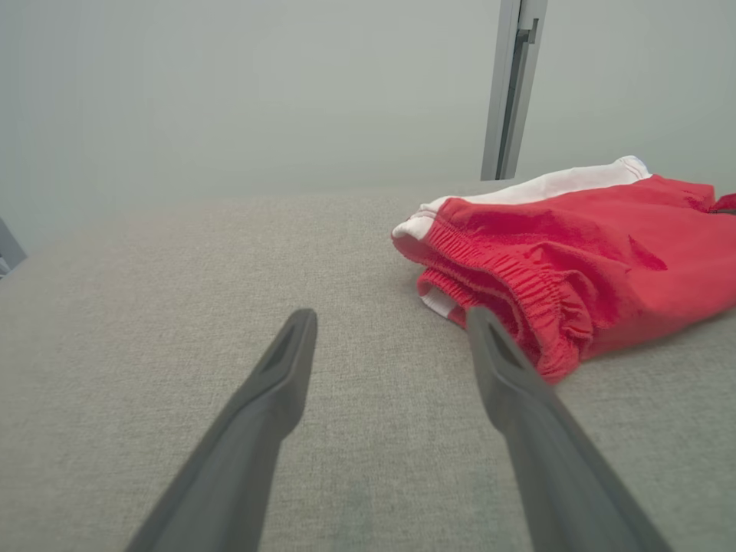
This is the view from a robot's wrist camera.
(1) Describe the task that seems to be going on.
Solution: The gripper seems to be about to handle a piece of clothing, perhaps to pick it up or fold it.
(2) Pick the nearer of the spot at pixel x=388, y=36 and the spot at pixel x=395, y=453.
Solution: the spot at pixel x=395, y=453
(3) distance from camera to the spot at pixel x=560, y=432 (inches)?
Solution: approx. 2.4 in
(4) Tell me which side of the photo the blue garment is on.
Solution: The garment is red and white, on the right.
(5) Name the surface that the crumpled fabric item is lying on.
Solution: A grey, fabric-like surface
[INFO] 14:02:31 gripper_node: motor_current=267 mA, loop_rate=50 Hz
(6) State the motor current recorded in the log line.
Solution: The motor current recorded is 267 mA.
